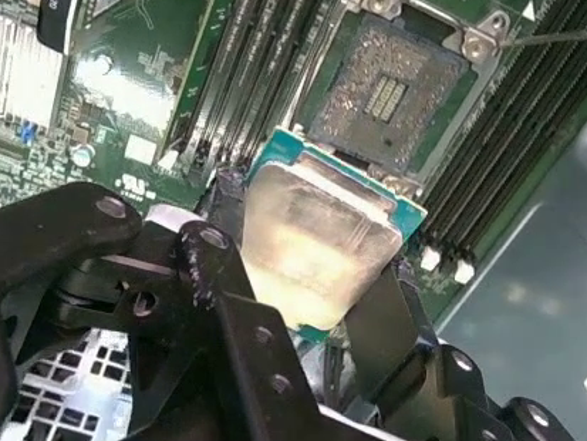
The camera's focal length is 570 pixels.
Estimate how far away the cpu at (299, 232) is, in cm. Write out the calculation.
Real size ~ 4.0 cm
Edges: (245, 200), (374, 278)
Size in pixels = sqrt((374 - 245)**2 + (278 - 200)**2) = 151 px
Distance from the camera = focal length * real size / size in pixels = 570 * 4.0 / 151 = 15.1 cm
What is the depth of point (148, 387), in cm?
10.2
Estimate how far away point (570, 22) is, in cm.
23.3
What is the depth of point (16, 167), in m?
0.28
